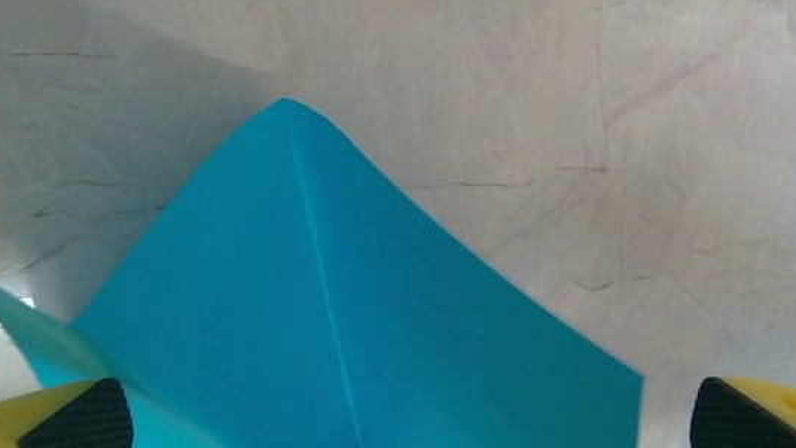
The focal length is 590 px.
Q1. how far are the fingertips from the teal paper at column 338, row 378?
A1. Around 7.6 cm to the teal paper.

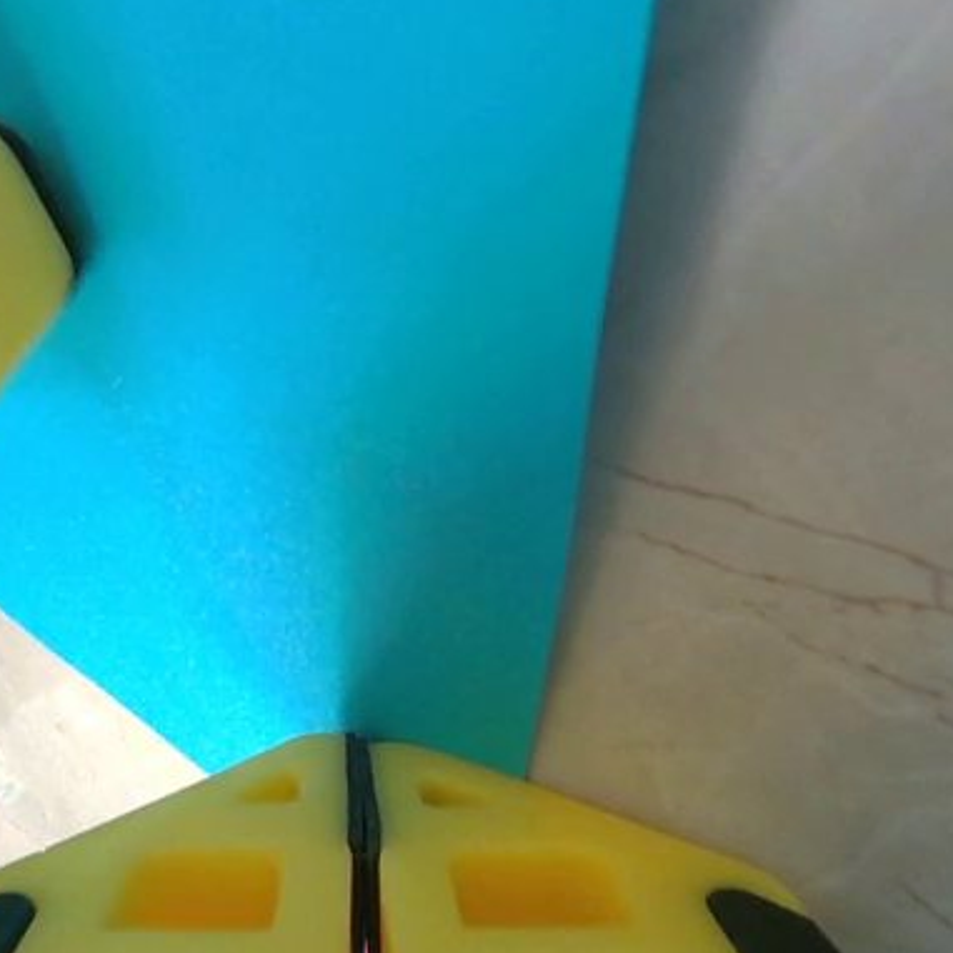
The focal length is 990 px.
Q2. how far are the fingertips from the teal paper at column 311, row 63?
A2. Around 6.6 cm to the teal paper at column 311, row 63.

